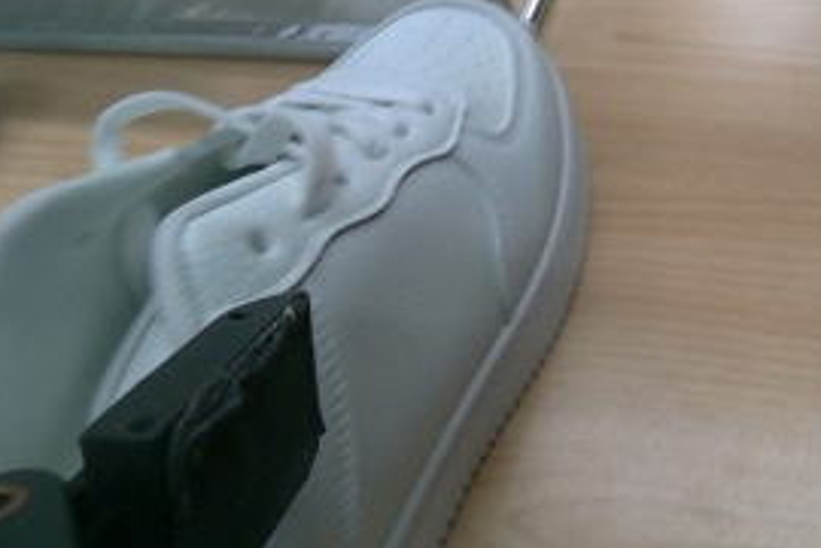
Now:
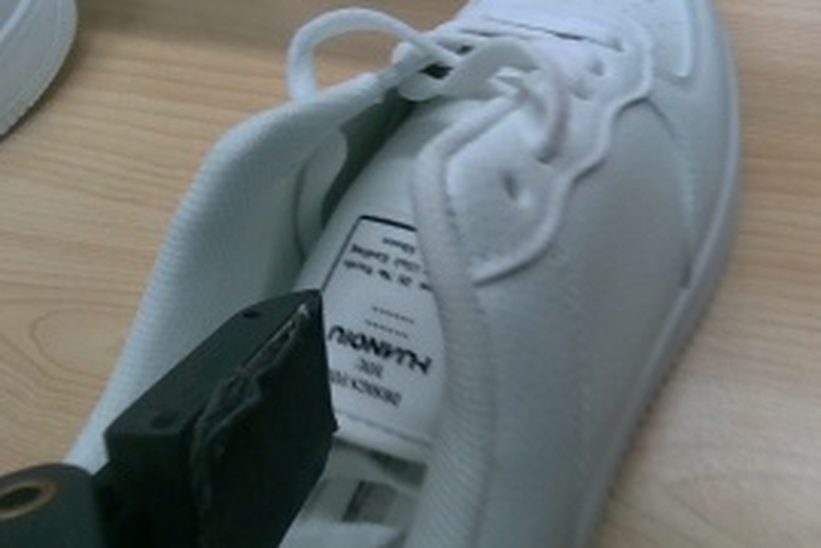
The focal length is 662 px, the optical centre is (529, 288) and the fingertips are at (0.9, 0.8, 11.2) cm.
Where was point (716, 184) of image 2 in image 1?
[544, 227]
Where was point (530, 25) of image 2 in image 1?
[350, 95]
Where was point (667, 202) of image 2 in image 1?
[471, 246]
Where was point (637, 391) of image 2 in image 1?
[450, 429]
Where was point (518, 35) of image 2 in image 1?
[333, 105]
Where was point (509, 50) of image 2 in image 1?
[283, 121]
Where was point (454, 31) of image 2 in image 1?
[274, 105]
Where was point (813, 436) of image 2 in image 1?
[644, 459]
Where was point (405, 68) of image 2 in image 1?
[214, 141]
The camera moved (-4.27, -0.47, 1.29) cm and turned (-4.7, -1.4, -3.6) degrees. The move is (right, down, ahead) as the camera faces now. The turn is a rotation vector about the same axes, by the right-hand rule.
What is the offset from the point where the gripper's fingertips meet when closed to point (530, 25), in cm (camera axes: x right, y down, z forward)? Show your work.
Match in image 1: (350, 95)
Lens distortion: small
Corrected for the turn = (350, 95) rotated by (4.7, 1.4, 3.6) degrees = (377, 25)
Disparity in x = 377 − 530 = -153 px
Pixels from centre = 377 − 529 = -152 px
Depth = (focal length × move right − pixels from centre × move ahead) / disparity = (662 × (-4.27) − (-152) × 1.29) / (-153) = (-2826.74 − (-196.08)) / (-153) = -2630.66 / (-153) = 17.2 cm
Right of the camera = (x − centre x) × depth / focal length = (530 − 529) × 17.2 / 662 = 0.0 cm
Down from the camera = (y − centre y) × depth / focal length = (25 − 288) × 17.2 / 662 = -6.8 cm
From the fingertips = (right, down, depth) − fingertips = (0.0, -6.8, 17.2) − (0.9, 0.8, 11.2) = (-0.9, -7.6, 6.0) cm
Would the fingertips close on that exact spot? no
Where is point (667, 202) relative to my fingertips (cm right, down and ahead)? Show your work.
Match in image 1: (471, 246)
Lens distortion: small
Corrected for the turn = (471, 246) rotated by (4.7, 1.4, 3.6) degrees = (491, 188)
Disparity in x = 491 − 667 = -176 px
Pixels from centre = 491 − 529 = -38 px
Depth = (focal length × move right − pixels from centre × move ahead) / disparity = (662 × (-4.27) − (-38) × 1.29) / (-176) = (-2826.74 − (-49.02)) / (-176) = -2777.72 / (-176) = 15.8 cm
Right of the camera = (x − centre x) × depth / focal length = (667 − 529) × 15.8 / 662 = 3.3 cm
Down from the camera = (y − centre y) × depth / focal length = (202 − 288) × 15.8 / 662 = -2.1 cm
From the fingertips = (right, down, depth) − fingertips = (3.3, -2.1, 15.8) − (0.9, 0.8, 11.2) = (2.4, -2.9, 4.6) cm
Would the fingertips close on that exact spot? no
